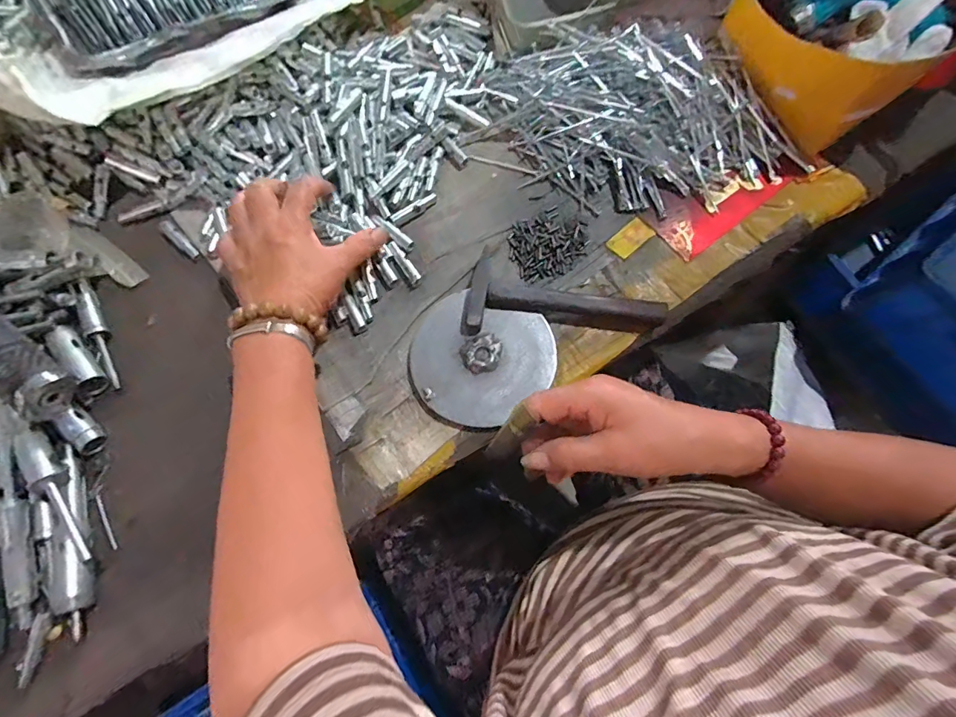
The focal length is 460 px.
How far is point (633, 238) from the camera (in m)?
0.44
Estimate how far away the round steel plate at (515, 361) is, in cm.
40.7
